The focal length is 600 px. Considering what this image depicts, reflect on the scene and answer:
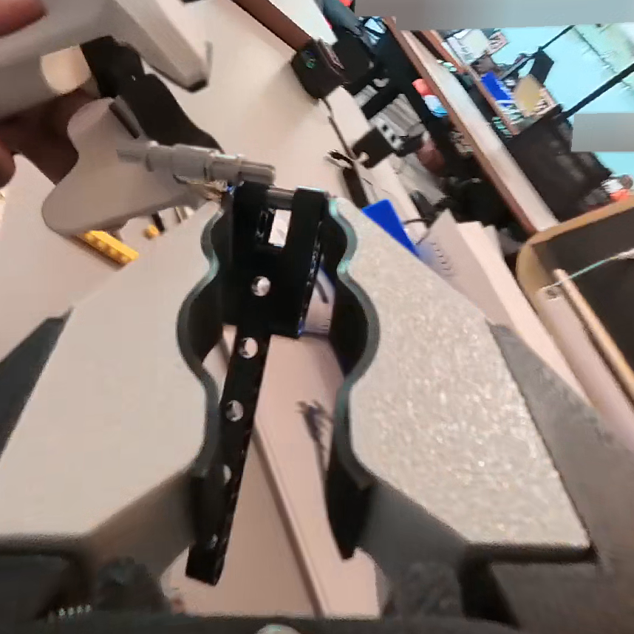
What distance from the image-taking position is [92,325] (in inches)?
3.57

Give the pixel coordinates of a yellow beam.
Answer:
[108,243]

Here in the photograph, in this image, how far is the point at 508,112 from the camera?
4.68m

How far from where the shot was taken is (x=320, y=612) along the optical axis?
32.6 cm

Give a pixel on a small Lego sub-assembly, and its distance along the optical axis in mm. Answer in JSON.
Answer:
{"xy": [262, 281], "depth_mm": 147}

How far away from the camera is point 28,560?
6.3cm

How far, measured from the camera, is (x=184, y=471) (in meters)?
0.07

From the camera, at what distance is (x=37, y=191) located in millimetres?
317

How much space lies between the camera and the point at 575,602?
0.208 ft

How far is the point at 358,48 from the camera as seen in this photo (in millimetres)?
855
